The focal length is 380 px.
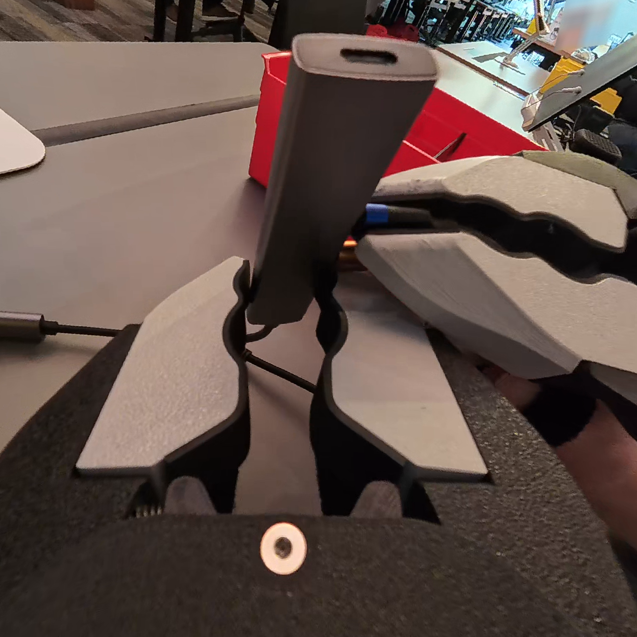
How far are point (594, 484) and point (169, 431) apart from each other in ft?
0.697

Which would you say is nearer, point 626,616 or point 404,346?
point 626,616

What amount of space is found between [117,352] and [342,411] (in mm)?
51

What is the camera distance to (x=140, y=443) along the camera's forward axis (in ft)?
0.216

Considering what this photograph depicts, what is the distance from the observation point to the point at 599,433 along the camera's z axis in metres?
0.167

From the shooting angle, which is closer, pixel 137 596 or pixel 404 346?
pixel 137 596

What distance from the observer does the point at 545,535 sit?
0.200ft

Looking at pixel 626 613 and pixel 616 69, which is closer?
pixel 626 613

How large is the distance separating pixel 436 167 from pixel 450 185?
0.035ft

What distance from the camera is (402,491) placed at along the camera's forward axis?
0.068m

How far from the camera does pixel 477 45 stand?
2.078m

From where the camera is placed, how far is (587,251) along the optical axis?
4.54 inches

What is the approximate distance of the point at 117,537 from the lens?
0.167ft

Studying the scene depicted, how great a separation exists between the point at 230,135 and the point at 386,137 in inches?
14.39

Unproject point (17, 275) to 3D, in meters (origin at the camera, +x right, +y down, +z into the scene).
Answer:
(-0.166, -0.024, 0.192)

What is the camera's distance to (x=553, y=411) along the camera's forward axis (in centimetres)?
12.3

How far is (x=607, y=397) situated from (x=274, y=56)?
0.970 feet

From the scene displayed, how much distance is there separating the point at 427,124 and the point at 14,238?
0.407m

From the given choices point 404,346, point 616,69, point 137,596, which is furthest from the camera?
point 616,69

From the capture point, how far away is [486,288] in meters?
0.089

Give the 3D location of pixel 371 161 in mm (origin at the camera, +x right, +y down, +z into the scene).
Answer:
(10, -31, 73)

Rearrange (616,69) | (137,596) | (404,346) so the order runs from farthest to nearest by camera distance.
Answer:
(616,69) → (404,346) → (137,596)

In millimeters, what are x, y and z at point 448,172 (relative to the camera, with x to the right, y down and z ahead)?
(34, -39, 98)
